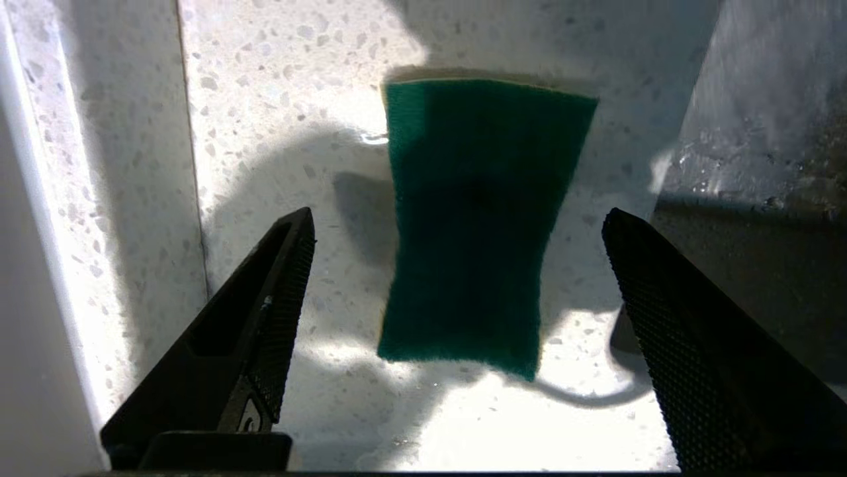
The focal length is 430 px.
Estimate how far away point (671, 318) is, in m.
0.09
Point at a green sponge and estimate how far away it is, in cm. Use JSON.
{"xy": [473, 224], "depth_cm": 13.4}
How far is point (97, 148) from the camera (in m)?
0.11
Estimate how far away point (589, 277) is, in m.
0.15
